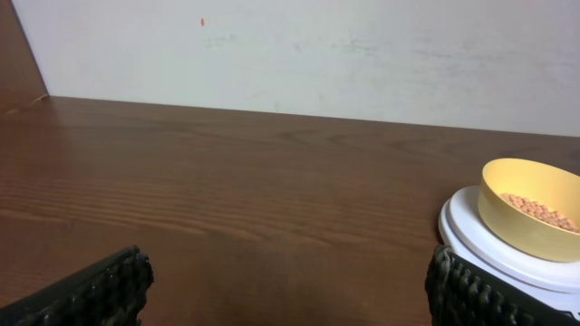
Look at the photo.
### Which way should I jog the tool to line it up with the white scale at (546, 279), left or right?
Right

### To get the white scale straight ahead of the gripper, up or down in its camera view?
Down

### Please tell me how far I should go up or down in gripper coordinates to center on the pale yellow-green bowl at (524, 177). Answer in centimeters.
8.6 centimeters down

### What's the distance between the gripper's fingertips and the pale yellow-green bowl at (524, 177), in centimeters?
34.8 centimeters

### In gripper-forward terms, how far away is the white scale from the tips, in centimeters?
11.3 centimeters

